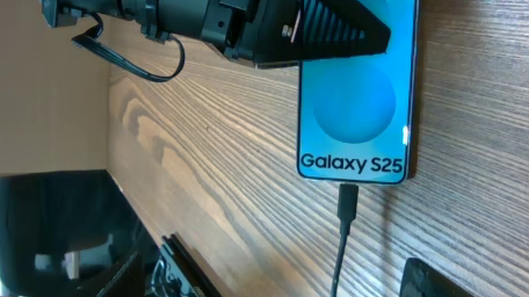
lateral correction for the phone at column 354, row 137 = Right
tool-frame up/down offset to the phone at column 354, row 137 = 2.7 centimeters down
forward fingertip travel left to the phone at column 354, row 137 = 14.2 centimeters
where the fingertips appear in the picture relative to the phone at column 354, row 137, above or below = Below
